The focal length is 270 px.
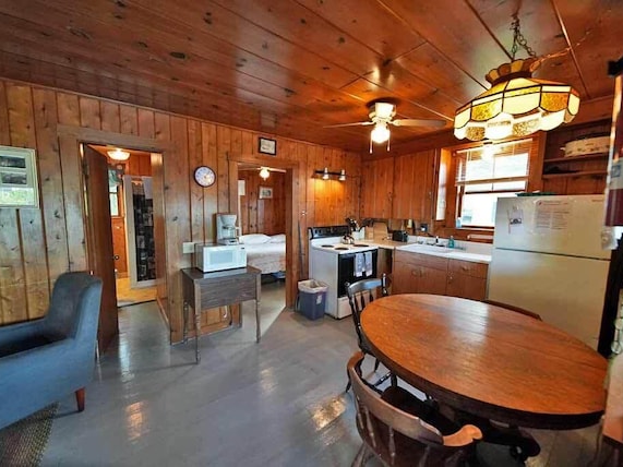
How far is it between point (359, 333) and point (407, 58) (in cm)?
186

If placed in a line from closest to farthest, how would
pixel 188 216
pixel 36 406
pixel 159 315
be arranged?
1. pixel 36 406
2. pixel 188 216
3. pixel 159 315

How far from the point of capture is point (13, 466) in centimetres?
147

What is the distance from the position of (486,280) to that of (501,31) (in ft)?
7.34

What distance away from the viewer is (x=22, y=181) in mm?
2068

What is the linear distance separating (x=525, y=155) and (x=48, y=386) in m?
4.53

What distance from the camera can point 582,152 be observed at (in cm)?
249

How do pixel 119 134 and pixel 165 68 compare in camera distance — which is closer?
pixel 165 68

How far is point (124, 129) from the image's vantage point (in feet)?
8.08

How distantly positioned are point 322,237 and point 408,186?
1.43 meters

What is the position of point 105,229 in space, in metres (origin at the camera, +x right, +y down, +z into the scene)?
(-2.23, -0.04, 2.90)

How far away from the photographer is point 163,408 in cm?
195

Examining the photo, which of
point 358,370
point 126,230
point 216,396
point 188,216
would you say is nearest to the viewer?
point 358,370

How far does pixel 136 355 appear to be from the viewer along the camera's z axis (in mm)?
2644

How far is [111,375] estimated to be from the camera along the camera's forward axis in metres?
2.30

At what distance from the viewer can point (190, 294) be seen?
2712 millimetres

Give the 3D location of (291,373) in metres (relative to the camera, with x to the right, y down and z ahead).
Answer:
(-0.17, 1.22, 2.39)

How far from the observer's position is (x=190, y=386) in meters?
2.20

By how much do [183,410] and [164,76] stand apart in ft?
7.87

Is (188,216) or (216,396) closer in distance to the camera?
(216,396)

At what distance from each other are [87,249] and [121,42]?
1.75 metres

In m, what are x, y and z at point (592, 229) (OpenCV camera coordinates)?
(2.21, -0.03, 2.21)

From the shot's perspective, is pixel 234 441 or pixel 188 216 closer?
pixel 234 441
